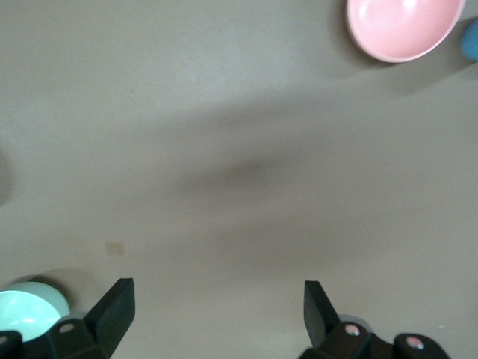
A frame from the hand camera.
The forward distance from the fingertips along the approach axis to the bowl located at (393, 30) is 241 millimeters.
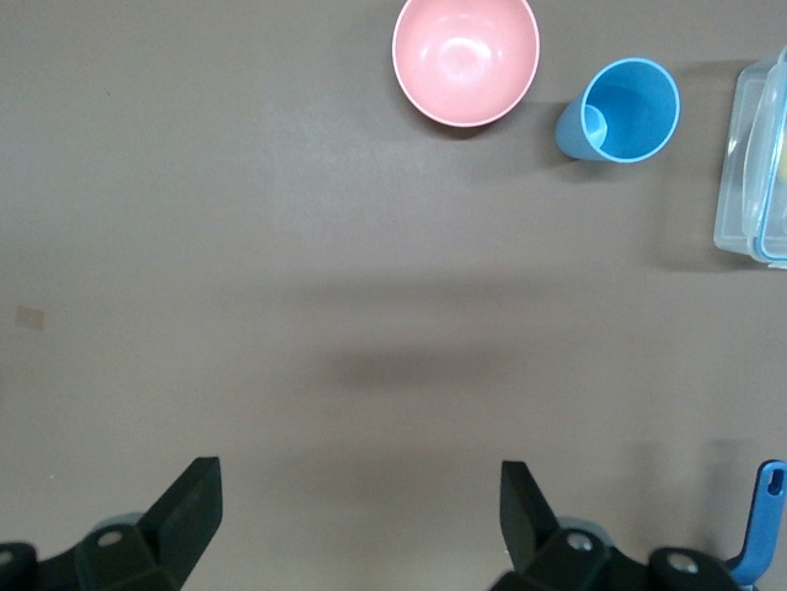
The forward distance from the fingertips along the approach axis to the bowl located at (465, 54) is 336 millimeters.
